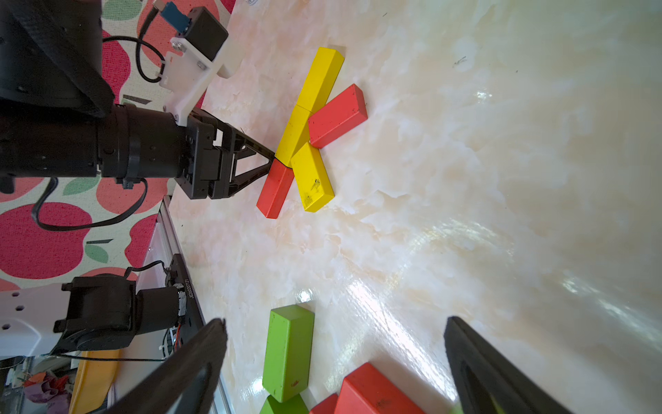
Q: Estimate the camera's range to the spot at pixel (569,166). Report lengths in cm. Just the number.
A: 12.2
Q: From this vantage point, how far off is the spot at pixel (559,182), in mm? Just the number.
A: 124
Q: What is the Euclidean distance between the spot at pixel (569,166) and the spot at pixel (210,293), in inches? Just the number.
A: 16.3
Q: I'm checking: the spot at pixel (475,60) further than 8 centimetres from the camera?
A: Yes
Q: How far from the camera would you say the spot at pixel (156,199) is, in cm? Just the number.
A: 59.3
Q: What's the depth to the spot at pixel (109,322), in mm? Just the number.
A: 301
